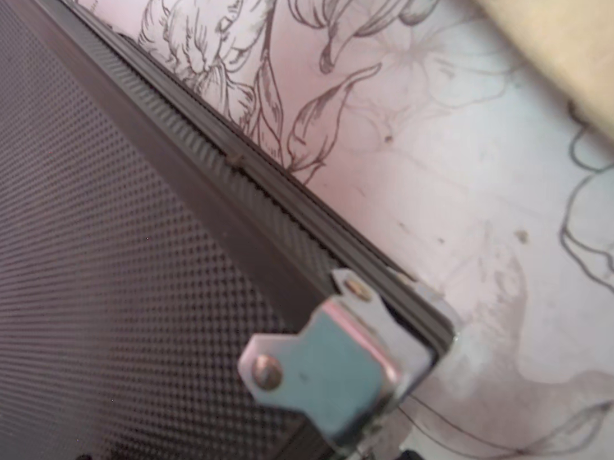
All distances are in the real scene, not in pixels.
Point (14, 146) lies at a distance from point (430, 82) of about 13.6 cm.
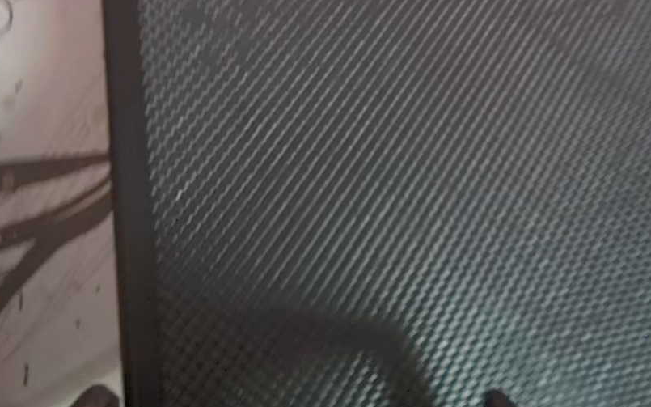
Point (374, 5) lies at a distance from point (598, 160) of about 6.0 cm.
